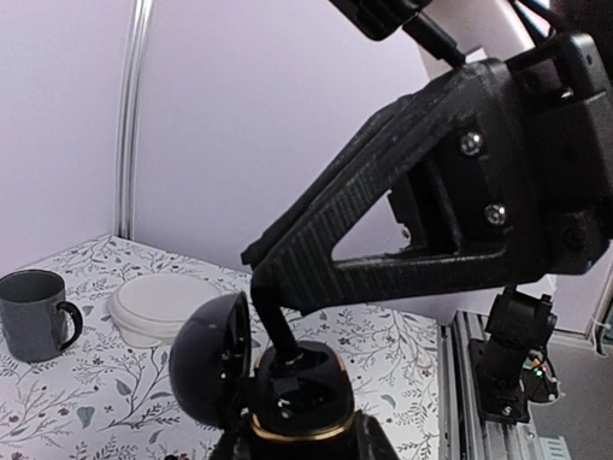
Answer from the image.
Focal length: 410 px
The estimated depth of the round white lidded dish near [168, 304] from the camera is 55.9 centimeters.
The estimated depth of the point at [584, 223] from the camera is 9.5 centimeters.
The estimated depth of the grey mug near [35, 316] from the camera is 38.3 centimeters.
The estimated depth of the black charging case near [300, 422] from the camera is 7.3 centimeters.
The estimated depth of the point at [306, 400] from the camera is 8.0 centimeters.
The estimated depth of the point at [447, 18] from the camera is 13.4 centimeters.
